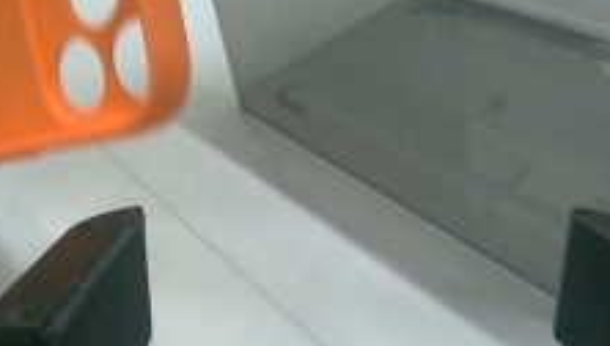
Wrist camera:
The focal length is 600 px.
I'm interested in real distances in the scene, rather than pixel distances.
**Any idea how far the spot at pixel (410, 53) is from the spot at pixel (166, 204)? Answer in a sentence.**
From the spot at pixel (410, 53) to the spot at pixel (166, 204) it is 13.2 centimeters.

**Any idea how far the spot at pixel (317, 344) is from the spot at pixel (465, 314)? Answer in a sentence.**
From the spot at pixel (317, 344) to the spot at pixel (465, 314) it is 5.3 centimeters.

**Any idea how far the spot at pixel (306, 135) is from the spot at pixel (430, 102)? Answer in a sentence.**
From the spot at pixel (306, 135) to the spot at pixel (430, 102) it is 8.8 centimeters.

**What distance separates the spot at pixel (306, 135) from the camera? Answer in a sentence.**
The distance between the lens and the spot at pixel (306, 135) is 27.7 centimeters.

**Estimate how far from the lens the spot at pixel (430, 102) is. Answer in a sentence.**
The distance between the lens and the spot at pixel (430, 102) is 20.0 centimeters.

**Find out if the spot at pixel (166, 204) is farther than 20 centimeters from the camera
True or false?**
True

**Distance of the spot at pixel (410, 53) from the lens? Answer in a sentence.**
From where the picture was taken, the spot at pixel (410, 53) is about 19.3 centimeters away.

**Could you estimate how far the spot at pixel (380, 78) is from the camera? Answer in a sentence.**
Relative to the camera, the spot at pixel (380, 78) sits at a depth of 21.2 centimeters.

